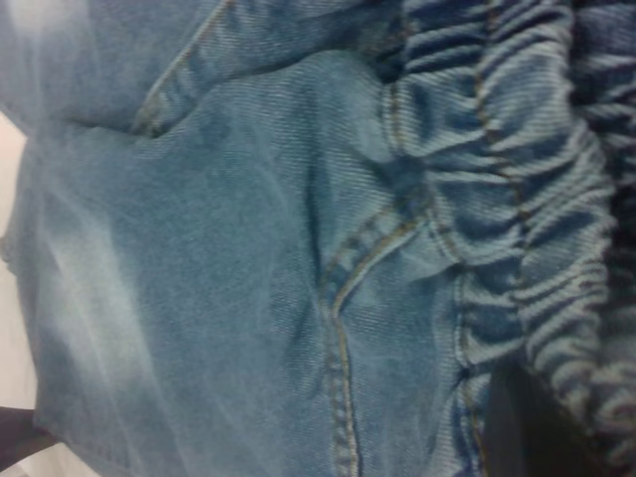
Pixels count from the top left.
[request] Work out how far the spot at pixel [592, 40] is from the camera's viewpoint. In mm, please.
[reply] I'd estimate 118 millimetres.
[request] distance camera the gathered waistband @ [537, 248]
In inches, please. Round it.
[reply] 5 inches.
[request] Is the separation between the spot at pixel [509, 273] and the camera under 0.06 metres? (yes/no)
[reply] No.
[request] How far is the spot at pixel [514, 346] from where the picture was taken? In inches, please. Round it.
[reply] About 5 inches.
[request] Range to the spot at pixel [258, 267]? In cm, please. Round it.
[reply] Depth: 20 centimetres.
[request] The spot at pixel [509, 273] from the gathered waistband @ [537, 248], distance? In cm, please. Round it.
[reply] About 1 centimetre, straight-line.
